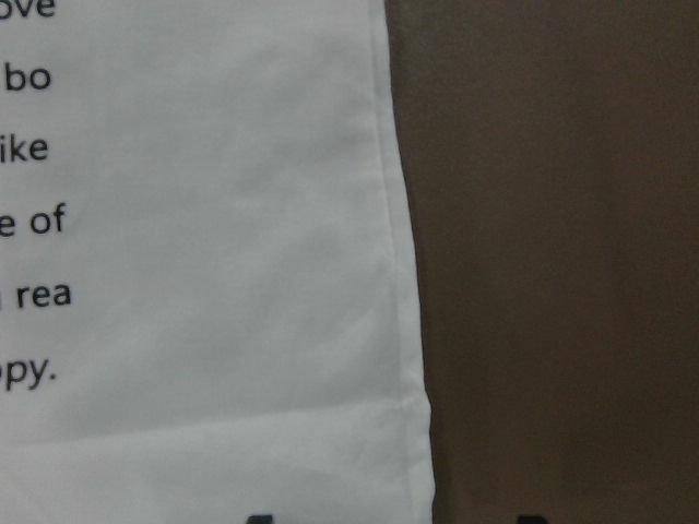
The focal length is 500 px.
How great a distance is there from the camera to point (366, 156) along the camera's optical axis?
159 millimetres

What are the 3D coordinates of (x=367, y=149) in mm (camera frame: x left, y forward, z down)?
(-5, 159, -35)

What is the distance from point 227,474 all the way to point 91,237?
0.274 feet

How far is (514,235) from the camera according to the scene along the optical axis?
16.1 cm

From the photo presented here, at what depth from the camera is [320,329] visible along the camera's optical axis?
15.7 centimetres

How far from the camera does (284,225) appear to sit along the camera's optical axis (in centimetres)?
15.7

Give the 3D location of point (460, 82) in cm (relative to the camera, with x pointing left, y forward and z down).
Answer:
(-3.5, 16.2, -5.7)

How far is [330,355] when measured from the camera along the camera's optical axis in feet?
0.515

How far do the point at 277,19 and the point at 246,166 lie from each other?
47 millimetres

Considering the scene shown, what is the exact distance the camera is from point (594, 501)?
0.161 m

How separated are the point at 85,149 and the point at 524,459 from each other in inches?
6.62

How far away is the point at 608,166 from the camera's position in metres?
0.163

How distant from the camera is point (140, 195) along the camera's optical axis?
0.511 feet

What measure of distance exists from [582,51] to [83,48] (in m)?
0.158

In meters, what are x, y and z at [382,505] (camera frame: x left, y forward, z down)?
(-0.010, 0.155, 0.075)

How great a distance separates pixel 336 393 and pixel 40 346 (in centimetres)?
9.2

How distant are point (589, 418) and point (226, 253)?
0.126 m

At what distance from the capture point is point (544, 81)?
16.3 cm
